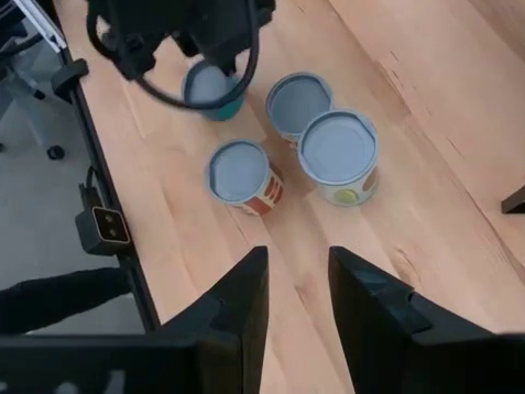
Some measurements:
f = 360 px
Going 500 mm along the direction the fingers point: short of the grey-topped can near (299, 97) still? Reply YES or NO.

NO

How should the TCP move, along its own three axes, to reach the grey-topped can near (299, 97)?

17 mm right, then 27 mm up, then 255 mm forward

